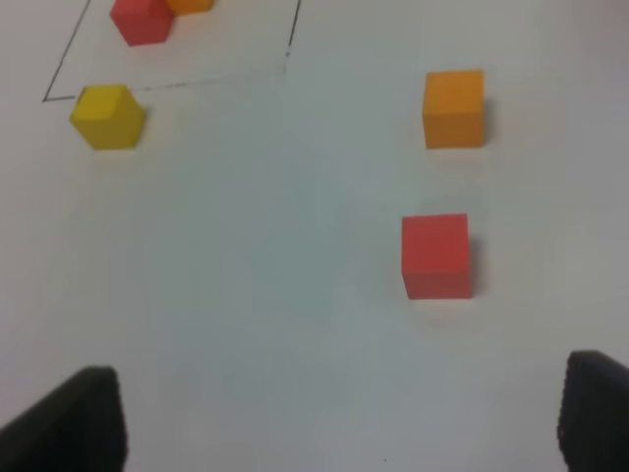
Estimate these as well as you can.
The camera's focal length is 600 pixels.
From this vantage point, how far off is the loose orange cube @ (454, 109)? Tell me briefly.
Roughly 41.3cm.

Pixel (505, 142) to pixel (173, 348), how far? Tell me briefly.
Close to 27.8cm.

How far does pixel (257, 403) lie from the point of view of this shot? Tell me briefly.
Somewhere near 37.4cm.

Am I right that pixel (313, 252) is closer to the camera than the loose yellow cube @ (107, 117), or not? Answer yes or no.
yes

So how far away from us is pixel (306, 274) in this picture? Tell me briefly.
Somewhere near 41.6cm.

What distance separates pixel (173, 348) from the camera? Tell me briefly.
About 40.8cm from the camera.

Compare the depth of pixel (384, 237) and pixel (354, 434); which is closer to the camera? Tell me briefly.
Pixel (354, 434), by the look of it.

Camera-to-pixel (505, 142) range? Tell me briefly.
43.9cm, roughly.

